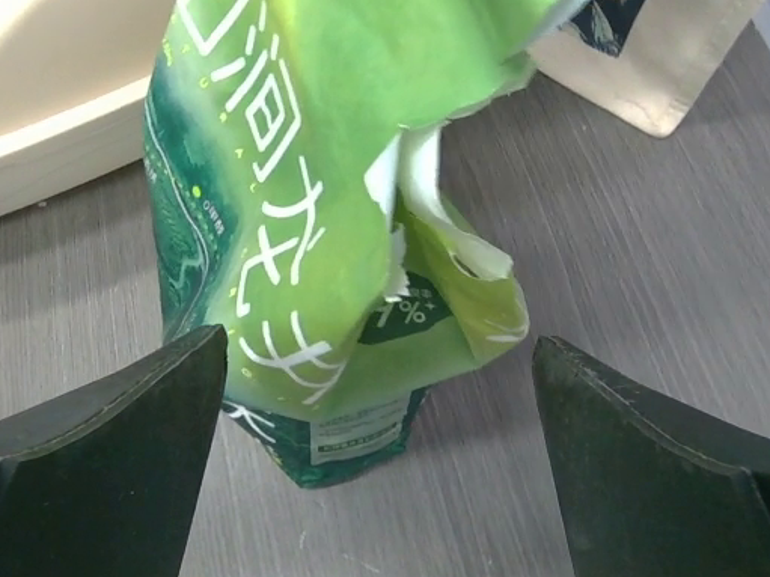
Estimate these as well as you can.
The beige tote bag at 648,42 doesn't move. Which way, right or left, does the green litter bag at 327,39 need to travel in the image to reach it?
right
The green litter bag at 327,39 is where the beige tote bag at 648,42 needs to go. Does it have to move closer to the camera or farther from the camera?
closer
